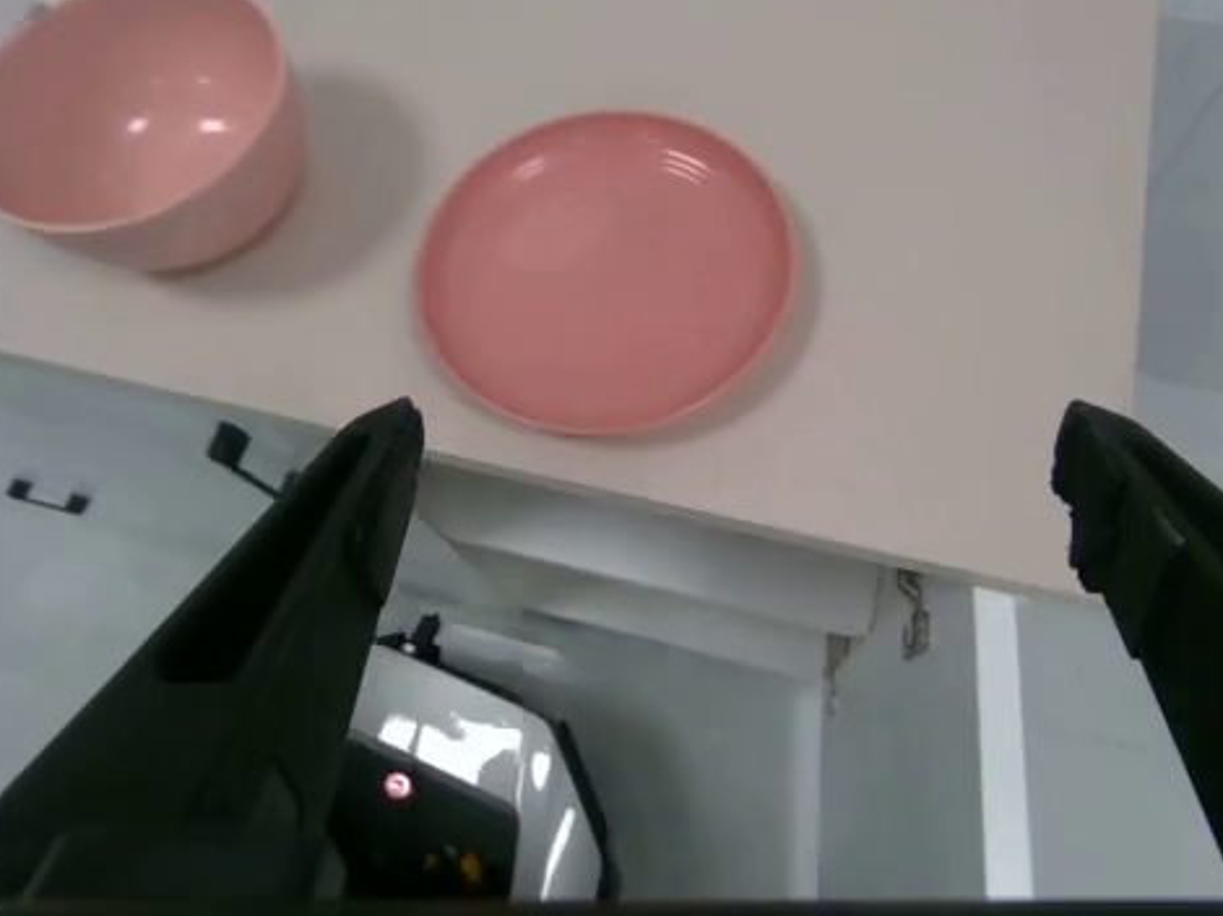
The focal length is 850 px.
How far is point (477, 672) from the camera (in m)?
1.097
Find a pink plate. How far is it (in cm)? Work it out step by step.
Position in the image: (604, 266)
Edge pixels: (420, 273), (792, 273)
Size in the image = 792 - 420 = 372 px
True size ≈ 17.0 cm
Distance = focal length · true size / size in the image = 850 · 17.0 / 372 = 38.8 cm
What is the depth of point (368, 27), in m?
0.477
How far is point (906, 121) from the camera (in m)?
0.427
